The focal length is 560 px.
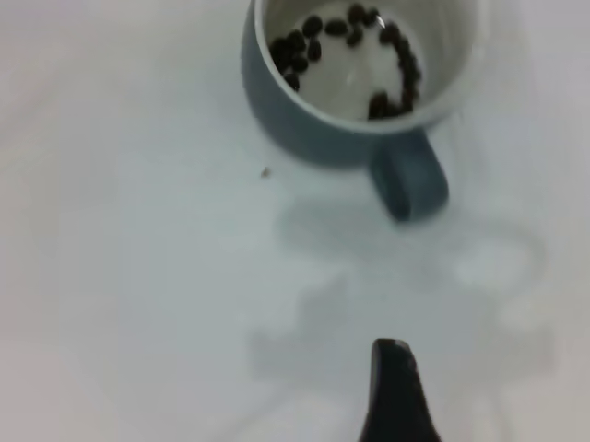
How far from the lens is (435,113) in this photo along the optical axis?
0.20 m

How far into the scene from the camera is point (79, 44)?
29.1 centimetres

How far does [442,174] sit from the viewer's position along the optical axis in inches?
8.91

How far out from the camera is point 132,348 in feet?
0.97

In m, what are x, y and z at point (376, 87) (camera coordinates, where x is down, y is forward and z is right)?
(-0.072, 0.291, 0.045)

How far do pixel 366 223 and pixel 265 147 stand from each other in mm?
65

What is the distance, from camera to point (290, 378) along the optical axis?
29.8 centimetres

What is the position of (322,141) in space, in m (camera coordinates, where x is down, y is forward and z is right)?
(-0.036, 0.235, 0.014)

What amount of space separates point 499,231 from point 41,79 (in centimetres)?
24.9

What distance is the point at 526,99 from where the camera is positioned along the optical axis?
0.954ft

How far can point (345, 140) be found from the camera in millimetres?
220

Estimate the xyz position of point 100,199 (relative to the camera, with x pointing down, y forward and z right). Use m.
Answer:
(-0.013, 0.287, -0.096)

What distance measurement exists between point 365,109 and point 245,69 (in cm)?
6.5

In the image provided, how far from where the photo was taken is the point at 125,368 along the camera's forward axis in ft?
0.97

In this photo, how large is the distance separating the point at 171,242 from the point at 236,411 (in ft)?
0.32

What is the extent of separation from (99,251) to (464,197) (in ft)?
0.62

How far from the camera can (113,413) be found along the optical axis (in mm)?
299

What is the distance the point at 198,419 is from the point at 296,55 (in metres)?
0.20
